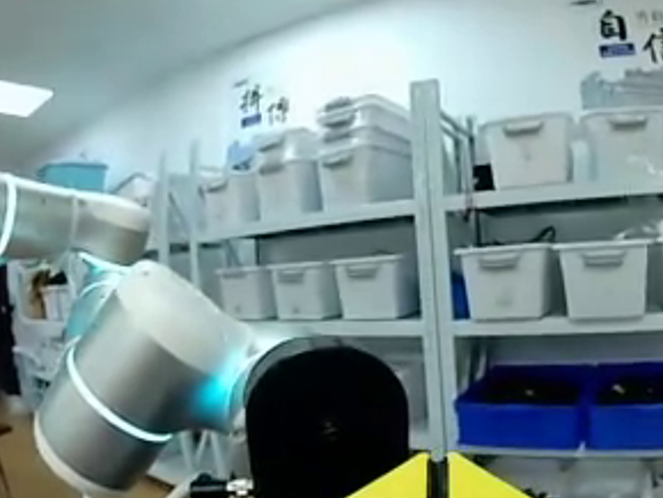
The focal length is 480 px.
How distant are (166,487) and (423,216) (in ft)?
7.044

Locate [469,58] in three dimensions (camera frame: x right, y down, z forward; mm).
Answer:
(605, -904, 2083)

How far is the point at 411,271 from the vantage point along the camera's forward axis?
1785 mm

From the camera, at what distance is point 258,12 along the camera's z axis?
8.490ft

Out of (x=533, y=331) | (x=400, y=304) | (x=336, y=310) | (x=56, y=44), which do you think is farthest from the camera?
(x=56, y=44)

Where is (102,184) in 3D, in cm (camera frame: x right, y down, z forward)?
(-172.4, -48.6, 329.5)

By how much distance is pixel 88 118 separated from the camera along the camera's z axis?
153.86 inches

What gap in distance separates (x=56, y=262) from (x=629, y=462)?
183.0 centimetres

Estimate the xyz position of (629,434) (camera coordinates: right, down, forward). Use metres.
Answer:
(0.861, 0.553, 1.154)

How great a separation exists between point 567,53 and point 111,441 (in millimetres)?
2175

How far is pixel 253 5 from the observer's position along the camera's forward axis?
8.223 ft

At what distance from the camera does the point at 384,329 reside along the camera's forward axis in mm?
1683

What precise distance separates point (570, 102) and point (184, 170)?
7.726ft

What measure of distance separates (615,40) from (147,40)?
2.673 meters

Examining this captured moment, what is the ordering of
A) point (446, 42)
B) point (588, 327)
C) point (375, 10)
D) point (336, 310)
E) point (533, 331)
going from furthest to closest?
1. point (375, 10)
2. point (446, 42)
3. point (336, 310)
4. point (533, 331)
5. point (588, 327)

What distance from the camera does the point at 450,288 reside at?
5.129ft

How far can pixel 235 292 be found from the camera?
2.173 metres

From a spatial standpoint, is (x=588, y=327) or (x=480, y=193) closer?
(x=588, y=327)

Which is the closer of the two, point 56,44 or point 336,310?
point 336,310

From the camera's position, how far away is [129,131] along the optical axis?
11.604 ft

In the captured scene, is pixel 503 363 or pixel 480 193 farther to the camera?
pixel 503 363

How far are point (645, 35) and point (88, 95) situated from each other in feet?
12.443

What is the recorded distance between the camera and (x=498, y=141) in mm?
1464
